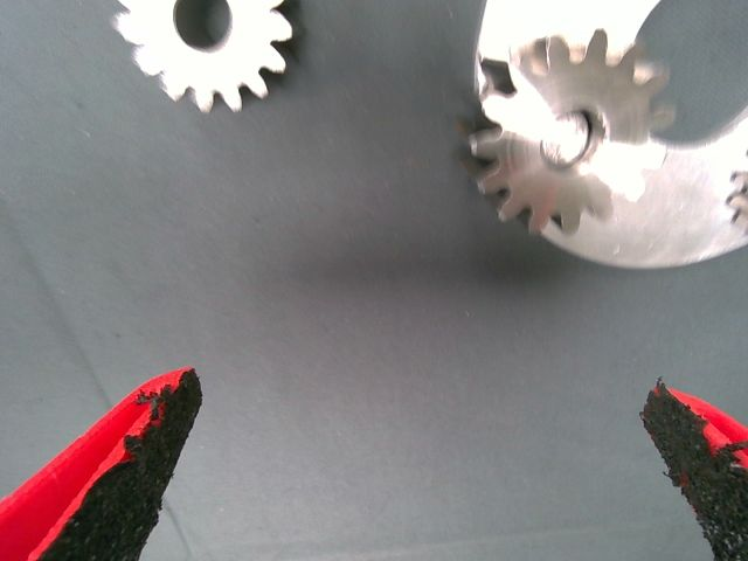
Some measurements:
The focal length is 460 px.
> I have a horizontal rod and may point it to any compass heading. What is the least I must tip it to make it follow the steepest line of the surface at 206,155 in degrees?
~0°.
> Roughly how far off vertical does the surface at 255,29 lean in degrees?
~85°.
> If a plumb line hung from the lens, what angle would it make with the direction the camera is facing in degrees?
~29°.
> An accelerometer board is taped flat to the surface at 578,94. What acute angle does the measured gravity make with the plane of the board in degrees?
~85°.
